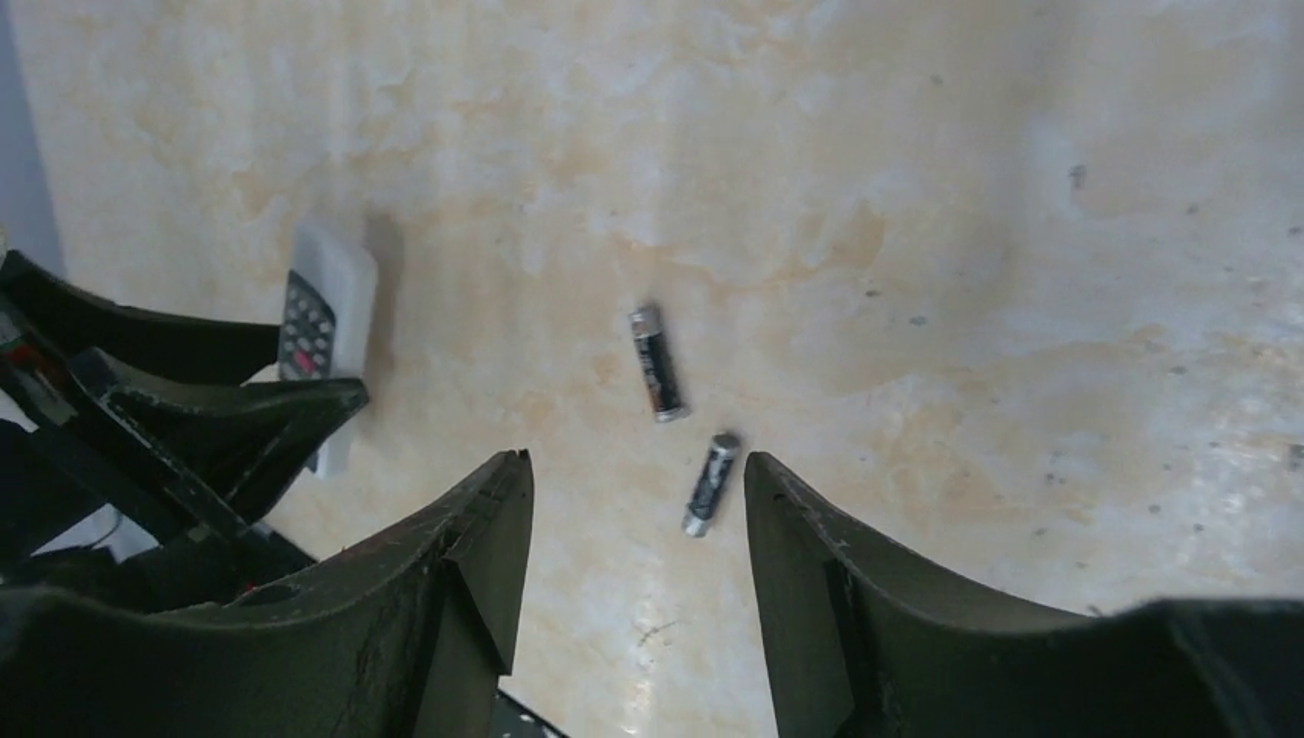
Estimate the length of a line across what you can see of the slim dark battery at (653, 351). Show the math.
True span ≈ 4.3 cm
Endpoints: (640, 308), (673, 419)
Span in the image = √((673 − 640)² + (419 − 308)²) = 116 px
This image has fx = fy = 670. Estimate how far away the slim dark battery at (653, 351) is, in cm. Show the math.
Depth = focal length × true span ÷ span in the image = 670 × 4.3 ÷ 116 = 24.8 cm
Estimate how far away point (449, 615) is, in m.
0.088
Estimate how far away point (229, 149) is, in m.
0.385
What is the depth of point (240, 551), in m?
0.490
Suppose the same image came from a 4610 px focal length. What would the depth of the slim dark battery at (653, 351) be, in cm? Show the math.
Depth = focal length × true span ÷ span in the image = 4610 × 4.3 ÷ 116 = 170.9 cm
